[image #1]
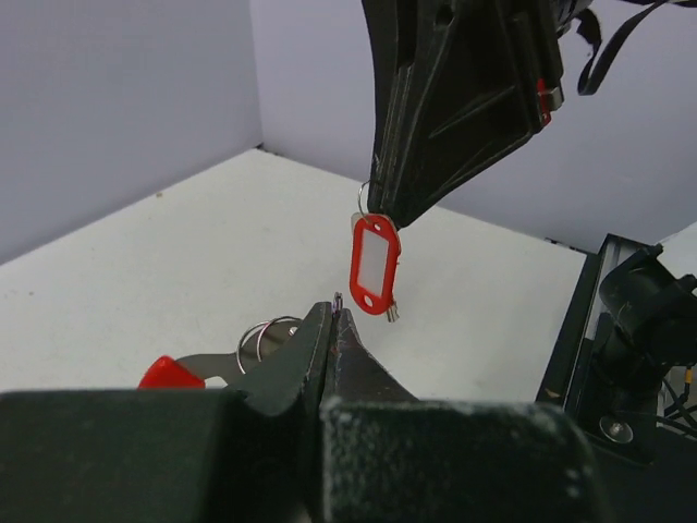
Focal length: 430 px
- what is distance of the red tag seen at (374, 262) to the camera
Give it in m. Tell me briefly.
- 0.174 m, roughly.
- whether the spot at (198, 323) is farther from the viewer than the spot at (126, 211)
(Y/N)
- N.
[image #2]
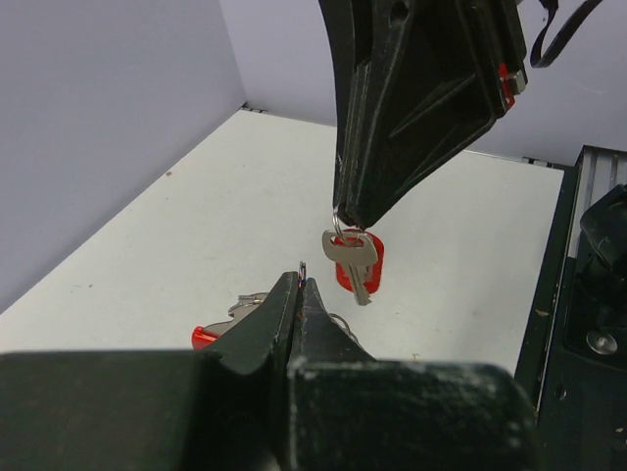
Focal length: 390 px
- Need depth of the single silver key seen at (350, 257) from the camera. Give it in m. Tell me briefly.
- Maybe 0.174 m.
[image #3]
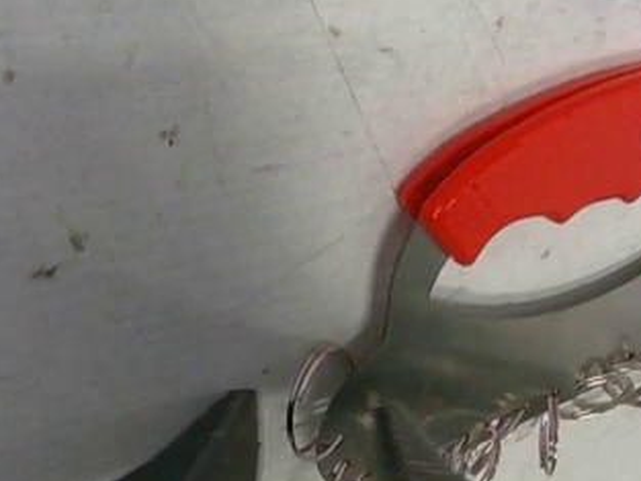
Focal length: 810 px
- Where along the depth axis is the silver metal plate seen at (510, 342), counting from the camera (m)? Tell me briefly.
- The camera is 0.183 m from the silver metal plate seen at (510, 342).
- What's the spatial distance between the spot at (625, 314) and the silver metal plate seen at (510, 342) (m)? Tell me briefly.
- roughly 0.043 m
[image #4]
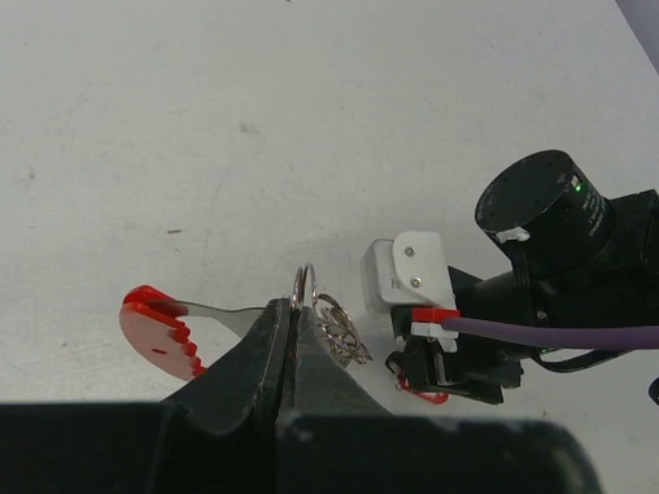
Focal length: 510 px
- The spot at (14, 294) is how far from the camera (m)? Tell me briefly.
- Roughly 0.372 m from the viewpoint.
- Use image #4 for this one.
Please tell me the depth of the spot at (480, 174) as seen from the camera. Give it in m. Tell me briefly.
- I'd say 0.565 m.
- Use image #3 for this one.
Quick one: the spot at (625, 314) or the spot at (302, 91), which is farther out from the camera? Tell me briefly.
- the spot at (625, 314)
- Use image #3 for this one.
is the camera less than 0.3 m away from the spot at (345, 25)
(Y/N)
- Y.
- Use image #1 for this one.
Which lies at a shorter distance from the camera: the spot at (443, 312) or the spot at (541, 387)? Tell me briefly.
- The spot at (541, 387) is closer.
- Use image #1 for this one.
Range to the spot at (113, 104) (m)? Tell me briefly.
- 0.682 m.
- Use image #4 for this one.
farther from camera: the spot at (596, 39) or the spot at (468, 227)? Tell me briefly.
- Probably the spot at (596, 39).
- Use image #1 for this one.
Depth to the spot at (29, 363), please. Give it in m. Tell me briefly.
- Depth: 0.476 m.
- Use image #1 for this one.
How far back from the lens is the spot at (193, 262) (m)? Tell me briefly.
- Looks like 0.633 m.
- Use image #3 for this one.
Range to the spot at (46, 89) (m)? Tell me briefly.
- That's 0.103 m.
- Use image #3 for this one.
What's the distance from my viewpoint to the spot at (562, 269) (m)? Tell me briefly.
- Looks like 0.184 m.
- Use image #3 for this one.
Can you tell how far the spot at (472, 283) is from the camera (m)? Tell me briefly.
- I'd say 0.169 m.
